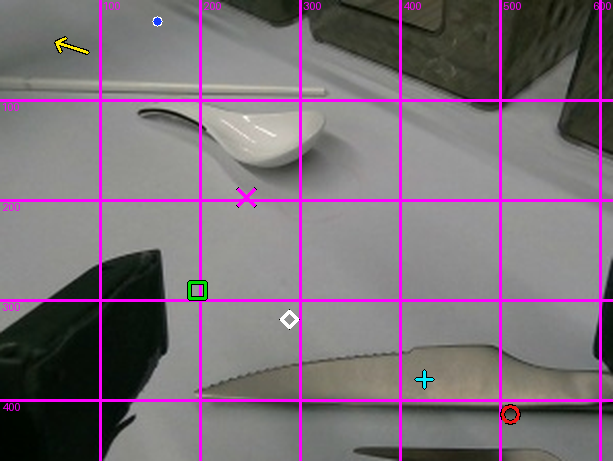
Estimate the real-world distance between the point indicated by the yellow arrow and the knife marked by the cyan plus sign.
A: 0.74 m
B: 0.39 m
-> B
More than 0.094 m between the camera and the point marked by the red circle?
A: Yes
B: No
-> A
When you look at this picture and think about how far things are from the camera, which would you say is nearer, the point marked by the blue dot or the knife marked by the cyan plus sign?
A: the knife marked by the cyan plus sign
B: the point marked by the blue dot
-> A
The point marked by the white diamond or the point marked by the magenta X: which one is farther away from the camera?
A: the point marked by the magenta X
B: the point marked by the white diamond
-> A
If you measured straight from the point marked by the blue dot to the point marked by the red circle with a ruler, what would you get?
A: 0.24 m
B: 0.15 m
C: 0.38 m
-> C
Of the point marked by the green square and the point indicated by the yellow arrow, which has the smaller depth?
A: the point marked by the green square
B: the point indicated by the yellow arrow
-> A
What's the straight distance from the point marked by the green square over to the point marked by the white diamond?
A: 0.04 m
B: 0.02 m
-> A
